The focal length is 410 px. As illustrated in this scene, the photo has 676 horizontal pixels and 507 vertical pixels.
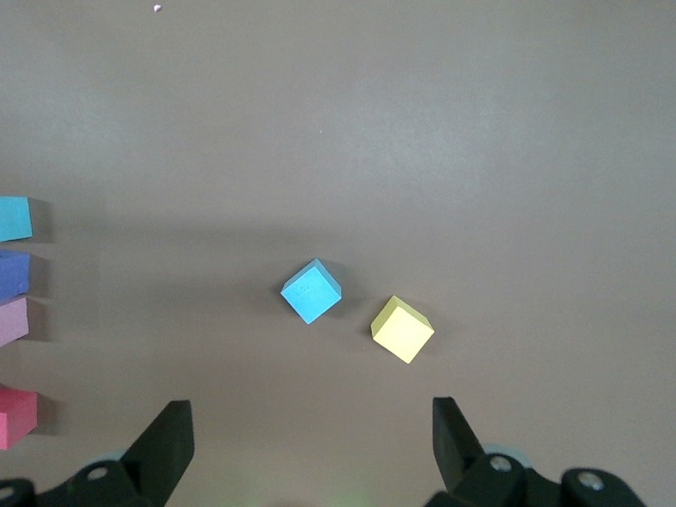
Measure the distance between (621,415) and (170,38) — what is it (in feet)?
2.888

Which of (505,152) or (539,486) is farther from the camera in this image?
(505,152)

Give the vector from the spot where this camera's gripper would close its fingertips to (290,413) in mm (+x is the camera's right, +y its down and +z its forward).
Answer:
(-68, 194, 489)

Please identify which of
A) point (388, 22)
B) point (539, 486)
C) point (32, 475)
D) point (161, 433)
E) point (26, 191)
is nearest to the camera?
point (539, 486)

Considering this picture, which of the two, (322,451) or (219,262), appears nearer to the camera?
(219,262)

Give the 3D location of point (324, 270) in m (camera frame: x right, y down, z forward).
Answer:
(-0.022, 0.023, 0.590)

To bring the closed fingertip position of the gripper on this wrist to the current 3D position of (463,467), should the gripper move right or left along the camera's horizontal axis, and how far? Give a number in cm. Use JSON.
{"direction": "right", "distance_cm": 4.5}

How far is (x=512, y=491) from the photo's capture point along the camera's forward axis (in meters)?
0.094

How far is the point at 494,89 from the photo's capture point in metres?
0.557

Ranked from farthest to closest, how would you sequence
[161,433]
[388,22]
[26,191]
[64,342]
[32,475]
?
[32,475], [64,342], [26,191], [388,22], [161,433]

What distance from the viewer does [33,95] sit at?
0.565 m

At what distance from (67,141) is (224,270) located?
28.7cm

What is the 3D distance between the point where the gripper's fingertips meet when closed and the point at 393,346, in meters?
0.418

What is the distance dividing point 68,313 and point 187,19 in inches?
18.38

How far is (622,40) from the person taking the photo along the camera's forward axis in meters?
0.543

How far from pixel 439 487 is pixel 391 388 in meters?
0.200

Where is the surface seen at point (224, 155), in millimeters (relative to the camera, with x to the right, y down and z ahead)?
(-164, -141, 578)

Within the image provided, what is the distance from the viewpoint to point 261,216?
59.4 centimetres

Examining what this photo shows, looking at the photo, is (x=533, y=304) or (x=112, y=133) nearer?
(x=112, y=133)

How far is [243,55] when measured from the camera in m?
0.553

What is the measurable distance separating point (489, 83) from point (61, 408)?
82.1cm

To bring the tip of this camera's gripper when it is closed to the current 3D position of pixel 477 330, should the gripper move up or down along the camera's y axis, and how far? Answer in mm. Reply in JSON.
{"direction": "down", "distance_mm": 55}

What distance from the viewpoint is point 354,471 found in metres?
0.672

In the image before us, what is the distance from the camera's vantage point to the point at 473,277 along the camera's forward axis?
607 mm

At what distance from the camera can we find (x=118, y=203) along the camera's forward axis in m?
0.592

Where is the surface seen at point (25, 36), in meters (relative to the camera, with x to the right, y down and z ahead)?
(-0.426, -0.296, 0.550)

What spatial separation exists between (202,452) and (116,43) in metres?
0.629
